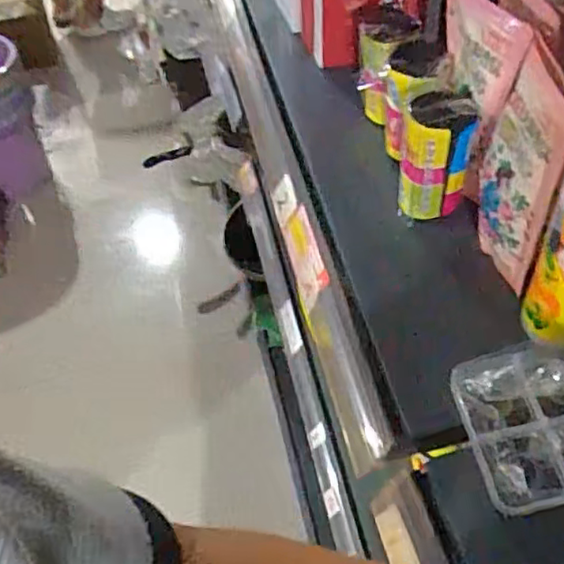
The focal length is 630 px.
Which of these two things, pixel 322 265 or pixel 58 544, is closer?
pixel 58 544

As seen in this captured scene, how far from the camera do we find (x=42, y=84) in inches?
104.53

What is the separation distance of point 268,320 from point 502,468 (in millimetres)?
1416

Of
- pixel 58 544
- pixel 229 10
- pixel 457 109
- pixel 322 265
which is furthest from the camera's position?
pixel 229 10

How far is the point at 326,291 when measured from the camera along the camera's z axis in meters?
0.511

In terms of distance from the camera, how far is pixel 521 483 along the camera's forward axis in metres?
0.367

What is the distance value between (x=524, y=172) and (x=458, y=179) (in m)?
0.102

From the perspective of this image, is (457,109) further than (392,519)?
Yes

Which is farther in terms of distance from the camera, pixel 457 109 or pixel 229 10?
pixel 229 10

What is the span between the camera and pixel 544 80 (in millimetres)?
397

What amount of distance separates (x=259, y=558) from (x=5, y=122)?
243.0 cm

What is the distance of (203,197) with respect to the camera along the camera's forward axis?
2.818m

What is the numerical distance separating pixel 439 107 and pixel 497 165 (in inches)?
2.58

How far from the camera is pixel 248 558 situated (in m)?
0.321

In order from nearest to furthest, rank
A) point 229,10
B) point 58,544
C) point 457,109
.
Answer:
point 58,544 → point 457,109 → point 229,10

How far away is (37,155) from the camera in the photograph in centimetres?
259.3

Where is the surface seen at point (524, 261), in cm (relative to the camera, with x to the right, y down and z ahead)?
(18.2, -1.6, 44.9)

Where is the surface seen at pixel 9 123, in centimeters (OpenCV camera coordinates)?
(-96.6, -57.6, 245.5)

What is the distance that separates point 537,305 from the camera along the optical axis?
1.384ft

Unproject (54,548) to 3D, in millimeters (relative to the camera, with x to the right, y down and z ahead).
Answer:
(-87, 104, 267)

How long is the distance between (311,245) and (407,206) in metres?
0.089

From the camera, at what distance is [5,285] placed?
2.179 metres

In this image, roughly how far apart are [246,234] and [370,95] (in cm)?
107.2
